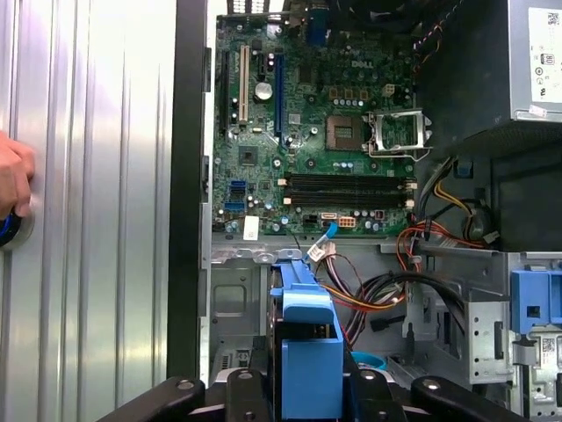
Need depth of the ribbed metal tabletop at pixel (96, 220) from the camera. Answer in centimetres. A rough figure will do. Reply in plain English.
Relative to the camera, the ribbed metal tabletop at pixel (96, 220) sits at a depth of 39 cm.

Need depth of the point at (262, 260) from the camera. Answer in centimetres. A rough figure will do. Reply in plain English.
Relative to the camera, the point at (262, 260) sits at a depth of 25 cm.

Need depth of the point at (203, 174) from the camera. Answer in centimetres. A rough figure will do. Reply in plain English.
Relative to the camera, the point at (203, 174) sits at a depth of 23 cm.

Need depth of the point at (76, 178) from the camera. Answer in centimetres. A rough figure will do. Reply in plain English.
Relative to the camera, the point at (76, 178) sits at a depth of 39 cm.

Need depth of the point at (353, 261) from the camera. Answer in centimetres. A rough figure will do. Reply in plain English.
Relative to the camera, the point at (353, 261) sits at a depth of 41 cm.

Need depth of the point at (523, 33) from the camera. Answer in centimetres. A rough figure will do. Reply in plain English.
Relative to the camera, the point at (523, 33) sits at a depth of 28 cm.

